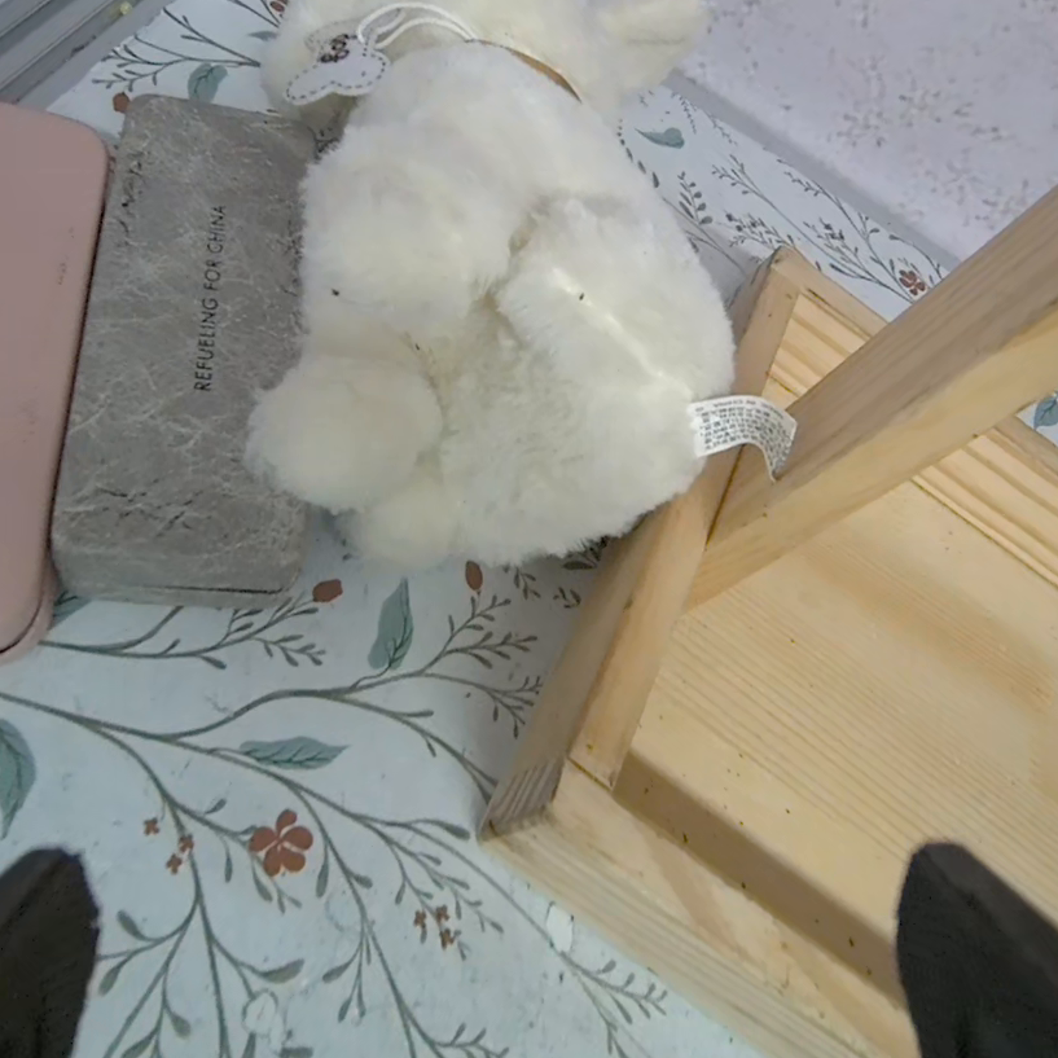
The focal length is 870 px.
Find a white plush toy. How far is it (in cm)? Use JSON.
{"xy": [513, 314], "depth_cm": 21.8}
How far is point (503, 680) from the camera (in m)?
0.279
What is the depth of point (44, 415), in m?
0.236
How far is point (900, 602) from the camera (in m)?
0.348
